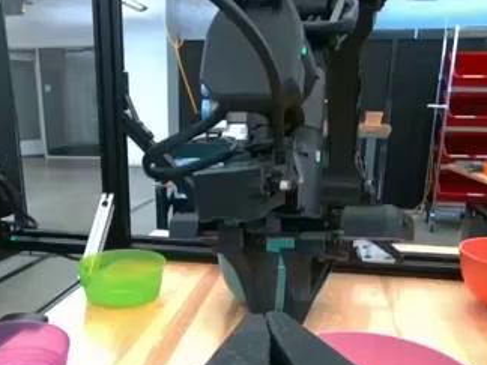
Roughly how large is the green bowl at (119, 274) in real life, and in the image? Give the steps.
Physical size ≈ 10.4 cm
Edges: (80, 277), (161, 277)
Size in the image = 161 − 80 = 81 px
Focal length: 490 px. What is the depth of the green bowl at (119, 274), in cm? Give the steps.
Depth = focal length × physical size ÷ size in the image = 490 × 10.4 ÷ 81 = 62.9 cm
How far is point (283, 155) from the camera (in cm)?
31.8
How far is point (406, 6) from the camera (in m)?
4.10
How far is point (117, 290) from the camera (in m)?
0.61
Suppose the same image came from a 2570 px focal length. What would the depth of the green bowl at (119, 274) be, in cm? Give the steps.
Depth = focal length × physical size ÷ size in the image = 2570 × 10.4 ÷ 81 = 330.0 cm
